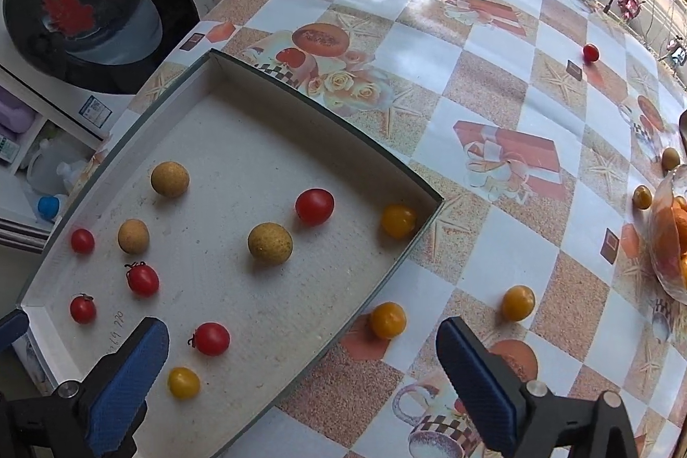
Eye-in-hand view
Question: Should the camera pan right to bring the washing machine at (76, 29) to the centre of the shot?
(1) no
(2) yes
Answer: (1)

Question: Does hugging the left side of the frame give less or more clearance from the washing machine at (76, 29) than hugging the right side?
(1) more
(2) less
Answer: (2)

